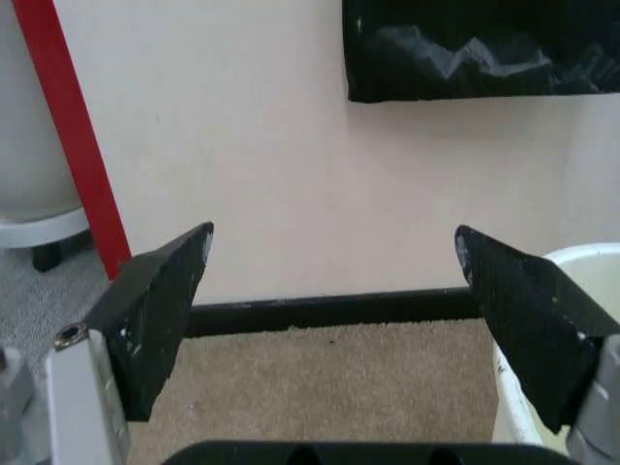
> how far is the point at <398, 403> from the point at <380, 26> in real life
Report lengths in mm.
393 millimetres
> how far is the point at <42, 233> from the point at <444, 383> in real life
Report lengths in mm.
879 millimetres
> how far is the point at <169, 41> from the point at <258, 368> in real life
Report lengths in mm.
394 millimetres
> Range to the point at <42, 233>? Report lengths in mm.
720 millimetres
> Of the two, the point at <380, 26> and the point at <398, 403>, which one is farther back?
The point at <398, 403>
